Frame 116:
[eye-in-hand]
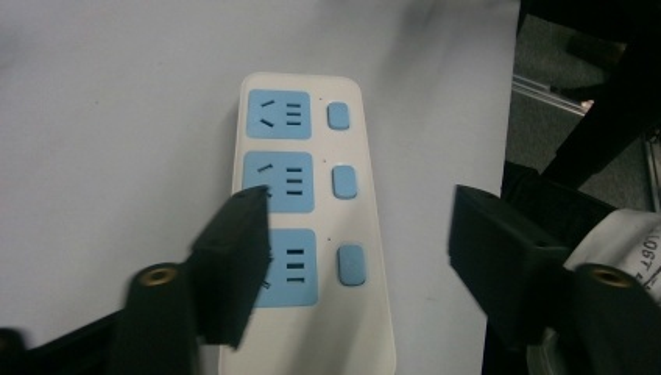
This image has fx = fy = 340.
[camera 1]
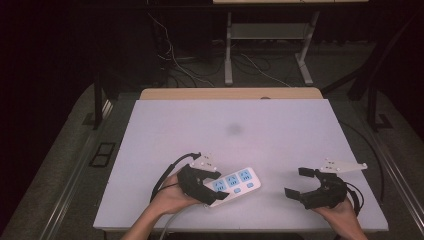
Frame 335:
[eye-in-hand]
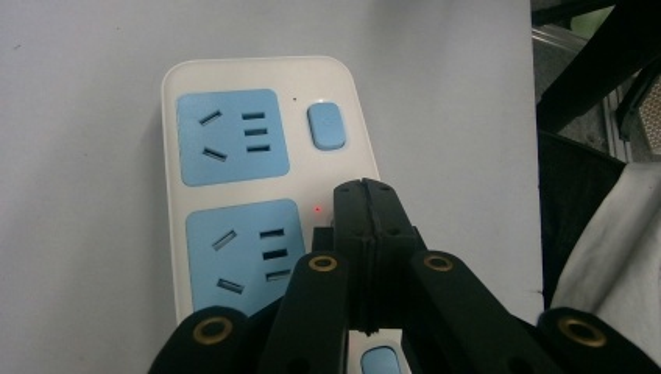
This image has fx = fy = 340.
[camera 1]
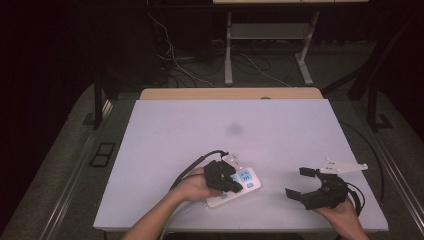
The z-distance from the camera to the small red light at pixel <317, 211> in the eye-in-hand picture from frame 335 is 11.1cm.
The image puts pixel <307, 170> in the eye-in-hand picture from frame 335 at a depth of 11.5cm.
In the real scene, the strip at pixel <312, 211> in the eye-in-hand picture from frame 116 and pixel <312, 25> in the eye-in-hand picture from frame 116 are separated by 17.6cm, point to point.
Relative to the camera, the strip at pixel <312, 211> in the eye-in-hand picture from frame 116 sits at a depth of 16.0cm.
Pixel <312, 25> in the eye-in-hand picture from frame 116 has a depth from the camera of 26.7cm.
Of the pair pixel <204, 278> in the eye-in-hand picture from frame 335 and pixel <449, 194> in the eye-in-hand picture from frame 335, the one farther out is pixel <449, 194> in the eye-in-hand picture from frame 335.
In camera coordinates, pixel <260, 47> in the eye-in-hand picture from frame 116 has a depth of 24.9cm.
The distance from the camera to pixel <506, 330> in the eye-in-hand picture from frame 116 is 7.4cm.
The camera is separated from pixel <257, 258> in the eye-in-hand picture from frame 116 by 8.5cm.
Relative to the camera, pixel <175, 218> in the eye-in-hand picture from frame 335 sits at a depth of 10.2cm.
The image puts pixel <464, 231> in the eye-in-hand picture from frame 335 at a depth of 15.2cm.
